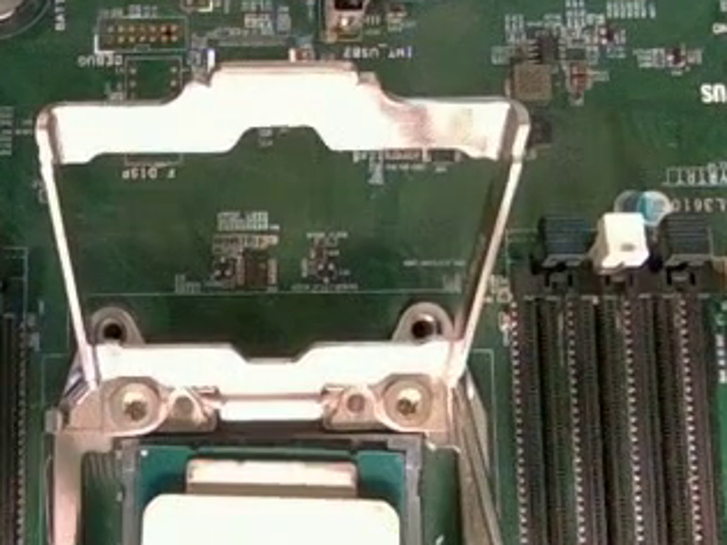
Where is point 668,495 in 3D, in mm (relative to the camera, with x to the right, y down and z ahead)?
(51, 38, 169)

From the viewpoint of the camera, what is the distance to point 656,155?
17.6cm

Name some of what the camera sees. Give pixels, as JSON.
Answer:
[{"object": "cpu cover", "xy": [287, 107]}]

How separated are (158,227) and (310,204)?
2.8 cm

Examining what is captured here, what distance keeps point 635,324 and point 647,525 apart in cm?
3.4

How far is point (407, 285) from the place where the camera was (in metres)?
0.17

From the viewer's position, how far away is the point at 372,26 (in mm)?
169

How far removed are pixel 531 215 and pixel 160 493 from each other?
8.2cm

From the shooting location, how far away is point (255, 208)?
16.5 centimetres

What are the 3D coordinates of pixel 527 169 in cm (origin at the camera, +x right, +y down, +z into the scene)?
(2.9, -1.9, 17.2)

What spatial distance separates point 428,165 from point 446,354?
3.6 centimetres

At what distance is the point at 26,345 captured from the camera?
0.16 metres

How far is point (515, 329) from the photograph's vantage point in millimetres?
168

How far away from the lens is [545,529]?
0.17 metres

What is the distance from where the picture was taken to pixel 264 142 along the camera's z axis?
0.17m
